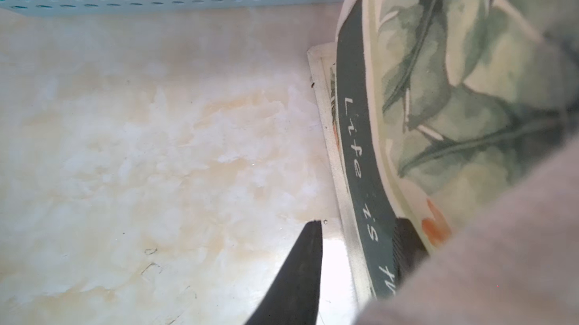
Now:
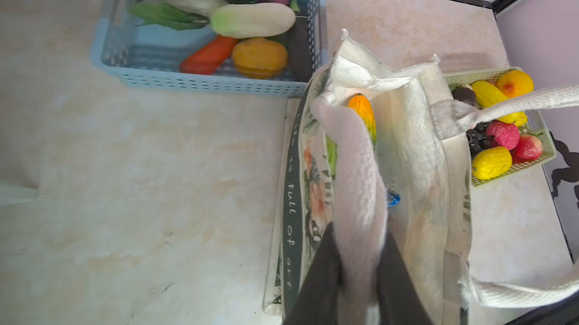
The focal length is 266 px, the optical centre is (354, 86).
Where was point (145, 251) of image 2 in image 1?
[122, 279]
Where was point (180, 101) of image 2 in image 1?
[129, 32]
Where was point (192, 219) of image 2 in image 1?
[184, 226]
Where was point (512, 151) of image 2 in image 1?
out of view
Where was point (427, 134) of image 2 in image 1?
out of view
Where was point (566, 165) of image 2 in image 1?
out of view
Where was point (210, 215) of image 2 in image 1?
[213, 217]
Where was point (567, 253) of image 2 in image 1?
out of view
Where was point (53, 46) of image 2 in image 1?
out of view
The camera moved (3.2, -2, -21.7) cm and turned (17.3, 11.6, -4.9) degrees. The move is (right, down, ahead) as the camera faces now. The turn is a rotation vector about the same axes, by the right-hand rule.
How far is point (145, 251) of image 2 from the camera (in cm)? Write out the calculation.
Same point in image 1: (122, 279)
Lens distortion: small, but non-square pixels can throw off triangulation
Depth: about 33.7 cm
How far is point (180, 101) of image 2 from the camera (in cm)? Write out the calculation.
Same point in image 1: (129, 32)
Lens distortion: small
Corrected for the turn = (129, 32) rotated by (-17.3, -11.6, 4.9) degrees = (29, 85)
Disparity in x = 29 - 180 = -151 px
Pixels from centre = 29 - 354 = -325 px
Depth = (focal length * move right - pixels from centre * move ahead) / disparity = (266 * 3.2 - (-325) * (-21.7)) / (-151) = (851.2 - 7052.5) / (-151) = -6201.3 / (-151) = 41.1 cm
